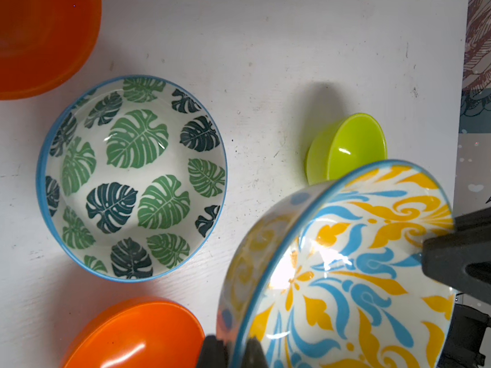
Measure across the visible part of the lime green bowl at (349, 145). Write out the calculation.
Actual size: about 10.0 cm
Opposite edges: (305, 163), (382, 131)
Apparent size = sqrt((382 - 305)^2 + (163 - 131)^2) = 83 px
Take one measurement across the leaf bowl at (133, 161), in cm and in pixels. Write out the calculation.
Actual size: about 11.8 cm
Opposite edges: (59, 242), (208, 114)
Apparent size = sqrt((208 - 59)^2 + (242 - 114)^2) = 196 px
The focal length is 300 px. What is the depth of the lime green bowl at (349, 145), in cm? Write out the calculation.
Distance = focal length * actual size / apparent size = 300 * 10.0 / 83 = 36.1 cm
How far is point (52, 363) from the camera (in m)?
0.23
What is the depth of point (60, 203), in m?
0.18
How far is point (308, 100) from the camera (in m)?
0.36
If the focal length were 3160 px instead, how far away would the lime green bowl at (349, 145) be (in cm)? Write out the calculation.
Distance = focal length * actual size / apparent size = 3160 * 10.0 / 83 = 380.7 cm
